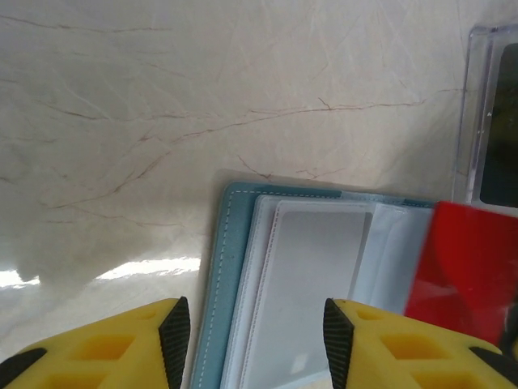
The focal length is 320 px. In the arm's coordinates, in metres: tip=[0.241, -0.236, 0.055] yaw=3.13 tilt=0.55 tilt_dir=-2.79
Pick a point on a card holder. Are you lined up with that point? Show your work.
Card holder: at (222, 267)
Where the gripper would land: (211, 267)
Gap right in the image ~ 0.004 m
Gap up in the image ~ -0.001 m
Image right, in the arm's axes = (cos(yaw), sin(yaw)) = (cos(3.13), sin(3.13)) = (-1.000, 0.012)
Image up, in the arm's axes = (-sin(yaw), cos(yaw)) = (-0.012, -1.000)
Move = gap right * image right + gap up * image up = 0.004 * (-1.000, 0.012) + (-0.001) * (-0.012, -1.000) = (-0.004, 0.001) m
New position = tip + move = (0.241, -0.236) + (-0.004, 0.001) = (0.237, -0.235) m
Length of the move = sqrt((-0.004)**2 + 0.001**2) = 0.004 m
Lined up (within 0.02 m)? 0.004 < 0.02, so yes
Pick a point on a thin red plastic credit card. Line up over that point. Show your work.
Thin red plastic credit card: at (465, 267)
Where the gripper would land: (211, 267)
Gap right in the image ~ 0.102 m
Gap up in the image ~ -0.010 m
Image right, in the arm's axes = (cos(yaw), sin(yaw)) = (cos(3.13), sin(3.13)) = (-1.000, 0.012)
Image up, in the arm's axes = (-sin(yaw), cos(yaw)) = (-0.012, -1.000)
Move = gap right * image right + gap up * image up = 0.102 * (-1.000, 0.012) + (-0.010) * (-0.012, -1.000) = (-0.102, 0.011) m
New position = tip + move = (0.241, -0.236) + (-0.102, 0.011) = (0.139, -0.225) m
Length of the move = sqrt((-0.102)**2 + 0.011**2) = 0.103 m
Already lined up (within 0.02 m)? 0.103 >= 0.02, so no
